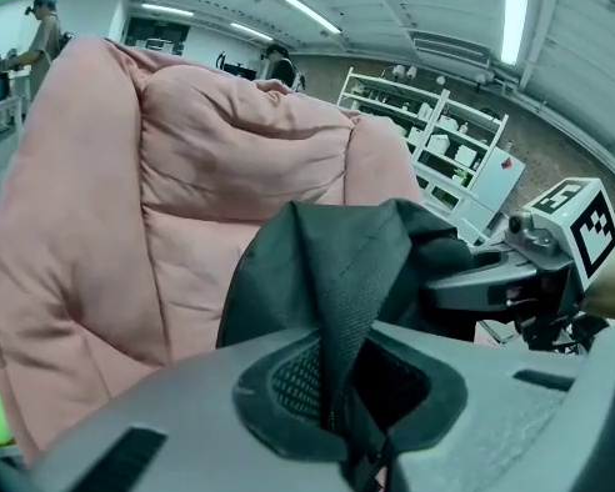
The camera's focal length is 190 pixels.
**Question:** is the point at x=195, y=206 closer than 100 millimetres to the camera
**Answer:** no

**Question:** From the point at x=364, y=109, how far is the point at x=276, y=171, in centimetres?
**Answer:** 393.3 centimetres

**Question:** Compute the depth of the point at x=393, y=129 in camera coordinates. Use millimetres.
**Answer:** 378 millimetres

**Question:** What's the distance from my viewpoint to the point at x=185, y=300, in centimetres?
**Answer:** 24.0 centimetres

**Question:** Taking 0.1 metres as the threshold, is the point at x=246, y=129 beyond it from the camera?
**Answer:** yes

